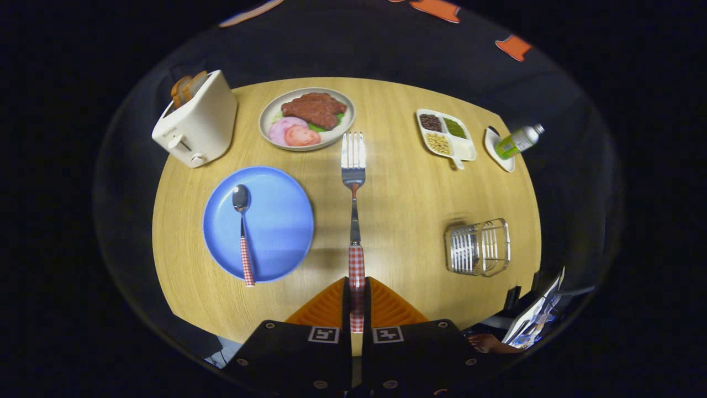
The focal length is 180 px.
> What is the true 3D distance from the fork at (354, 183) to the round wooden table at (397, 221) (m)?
Approx. 0.163 meters
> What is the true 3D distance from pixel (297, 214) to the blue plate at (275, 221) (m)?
Approx. 0.041 meters
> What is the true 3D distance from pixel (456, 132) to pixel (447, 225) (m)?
Approx. 0.277 meters
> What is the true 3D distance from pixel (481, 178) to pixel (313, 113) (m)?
Approx. 0.425 meters
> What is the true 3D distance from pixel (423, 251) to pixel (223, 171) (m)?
Approx. 0.431 meters
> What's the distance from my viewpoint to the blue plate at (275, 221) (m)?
Approx. 0.273 meters
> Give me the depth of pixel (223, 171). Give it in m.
Approx. 0.291 meters
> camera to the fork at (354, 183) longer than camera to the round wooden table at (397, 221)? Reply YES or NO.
NO
